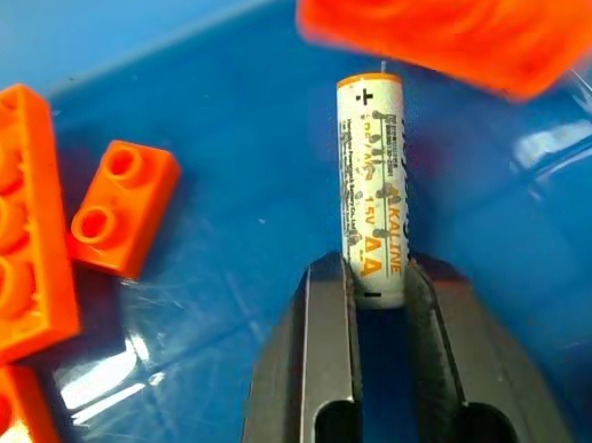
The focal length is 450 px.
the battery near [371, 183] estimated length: 0.05 metres
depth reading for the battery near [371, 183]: 0.10 metres
